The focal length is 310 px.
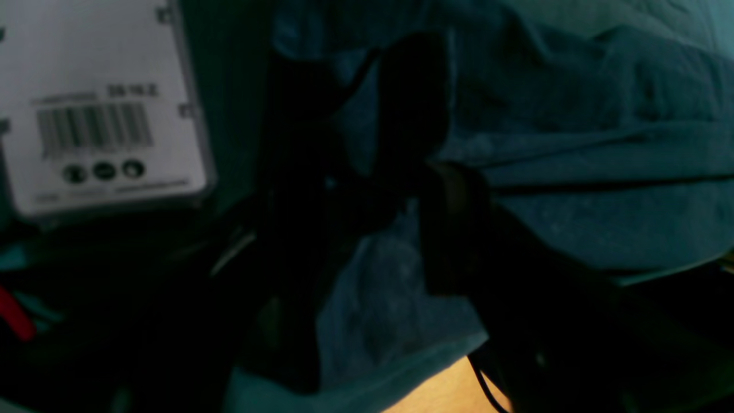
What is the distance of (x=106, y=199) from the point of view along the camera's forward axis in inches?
3.24

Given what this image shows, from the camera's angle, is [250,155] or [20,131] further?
[250,155]

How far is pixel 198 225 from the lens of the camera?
10.4cm

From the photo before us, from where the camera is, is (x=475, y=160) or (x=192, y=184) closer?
(x=192, y=184)

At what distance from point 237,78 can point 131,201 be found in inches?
1.92

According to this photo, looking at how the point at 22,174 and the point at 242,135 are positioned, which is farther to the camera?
the point at 242,135

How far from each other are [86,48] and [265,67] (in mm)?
46

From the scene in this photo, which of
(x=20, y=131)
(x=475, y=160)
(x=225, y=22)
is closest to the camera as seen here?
(x=20, y=131)

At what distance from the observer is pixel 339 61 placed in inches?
4.14

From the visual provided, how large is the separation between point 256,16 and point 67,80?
0.177 ft

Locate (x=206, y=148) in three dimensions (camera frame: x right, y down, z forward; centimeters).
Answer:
(-5.0, -1.8, 9.3)

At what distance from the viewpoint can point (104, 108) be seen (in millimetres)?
78

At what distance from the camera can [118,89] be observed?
78mm

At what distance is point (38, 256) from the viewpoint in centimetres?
8.8

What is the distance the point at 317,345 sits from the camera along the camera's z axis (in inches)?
4.60

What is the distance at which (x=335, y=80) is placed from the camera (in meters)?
0.106

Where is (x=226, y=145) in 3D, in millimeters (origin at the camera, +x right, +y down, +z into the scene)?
(-49, -21, 104)

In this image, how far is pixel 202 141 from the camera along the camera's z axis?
0.091 meters

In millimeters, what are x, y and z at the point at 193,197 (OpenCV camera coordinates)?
(-53, -4, 92)

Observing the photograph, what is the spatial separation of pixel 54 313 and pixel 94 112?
0.212ft

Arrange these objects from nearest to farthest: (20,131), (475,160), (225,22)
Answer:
1. (20,131)
2. (225,22)
3. (475,160)
